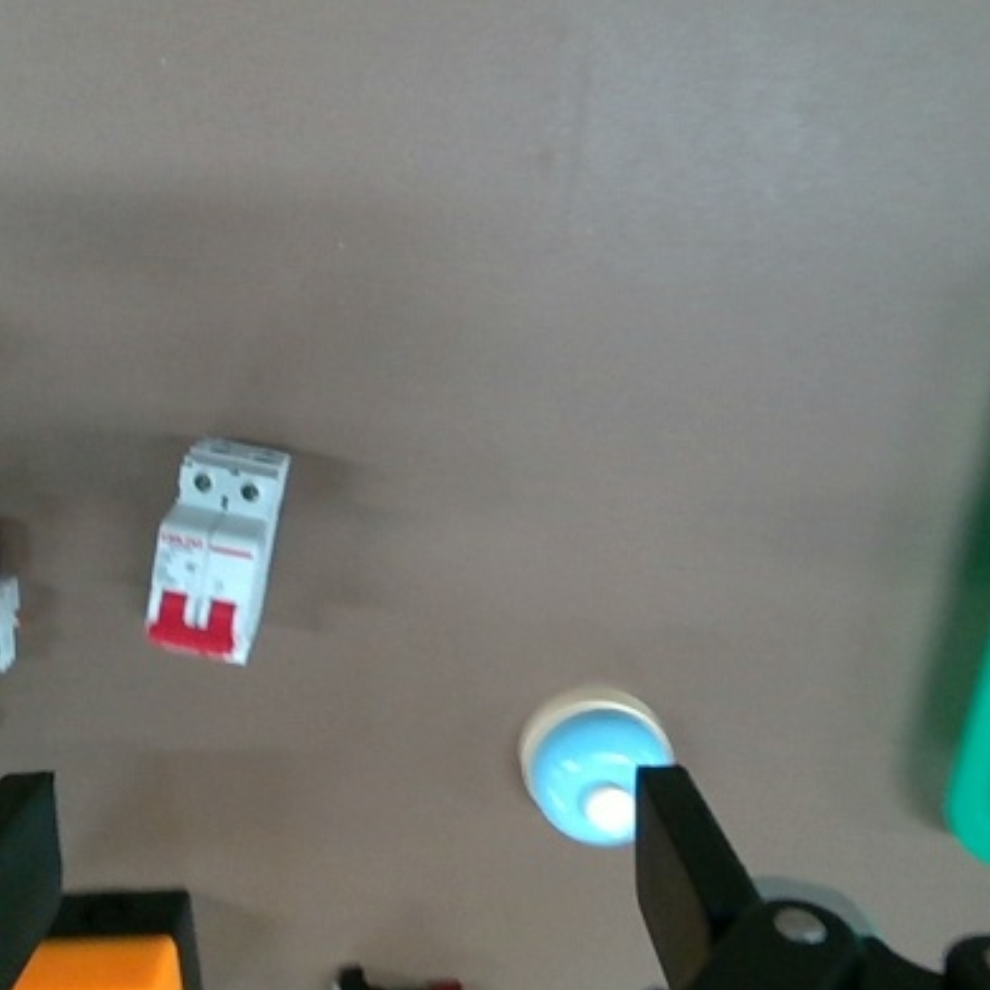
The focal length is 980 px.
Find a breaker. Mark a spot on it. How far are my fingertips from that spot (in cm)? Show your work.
Where the fingertips would meet: at (346, 786), depth: about 16.4 cm
Breaker: at (219, 555), depth: about 34.8 cm
Ahead = object depth - fingertip depth = 34.8 - 16.4 = 18.4 cm
Right of the fingertips: about -5.7 cm
Down from the fingertips: about -1.5 cm
Distance = sqrt(ahead^2 + right^2 + down^2) = sqrt(18.4^2 + (-5.7)^2 + (-1.5)^2) = 19.3 cm
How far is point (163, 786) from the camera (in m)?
0.446
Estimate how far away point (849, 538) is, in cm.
41.1
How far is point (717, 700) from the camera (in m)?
0.431
